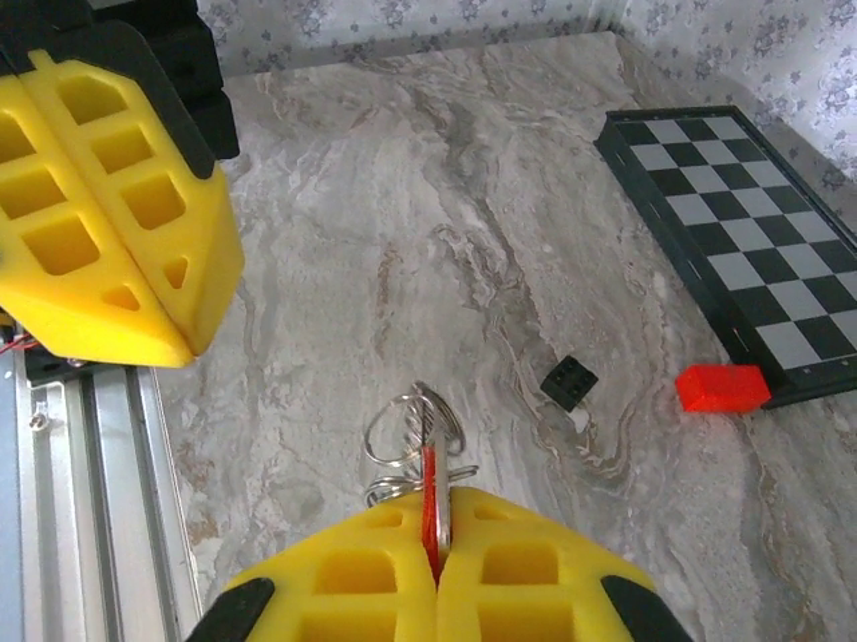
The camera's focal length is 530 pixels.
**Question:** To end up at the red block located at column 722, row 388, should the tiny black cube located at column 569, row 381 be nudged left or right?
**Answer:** Right

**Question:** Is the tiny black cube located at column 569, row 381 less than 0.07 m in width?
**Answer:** Yes

